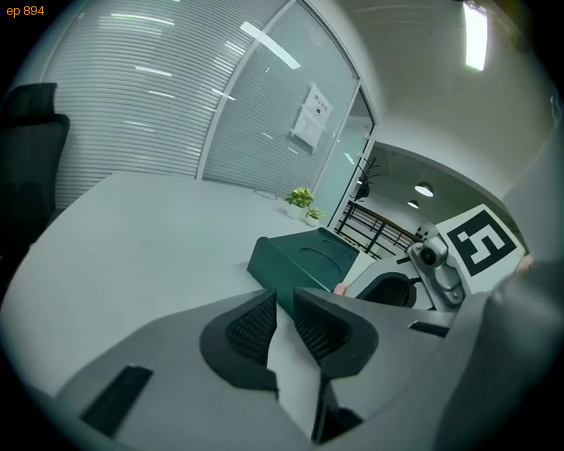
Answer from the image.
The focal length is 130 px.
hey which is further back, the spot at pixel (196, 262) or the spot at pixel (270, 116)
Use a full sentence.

Comparing the spot at pixel (196, 262) with the spot at pixel (270, 116), the object at greater depth is the spot at pixel (270, 116).

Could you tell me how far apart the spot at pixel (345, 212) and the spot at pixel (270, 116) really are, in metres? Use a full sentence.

The actual distance between the spot at pixel (345, 212) and the spot at pixel (270, 116) is close to 1.969 meters.

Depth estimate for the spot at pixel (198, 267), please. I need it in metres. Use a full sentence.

Looking through the camera, the spot at pixel (198, 267) is about 0.194 meters away.

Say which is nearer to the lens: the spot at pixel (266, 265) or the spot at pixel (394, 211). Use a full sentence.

Of the spot at pixel (266, 265) and the spot at pixel (394, 211), the one in front from the camera's view is the spot at pixel (266, 265).

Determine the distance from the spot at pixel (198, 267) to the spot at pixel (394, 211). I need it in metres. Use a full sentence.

In the real scene, the spot at pixel (198, 267) and the spot at pixel (394, 211) are separated by 4.769 meters, point to point.

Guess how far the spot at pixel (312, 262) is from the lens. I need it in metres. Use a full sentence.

Looking through the camera, the spot at pixel (312, 262) is about 0.208 meters away.

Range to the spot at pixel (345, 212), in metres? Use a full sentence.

The picture puts the spot at pixel (345, 212) at a depth of 2.220 meters.

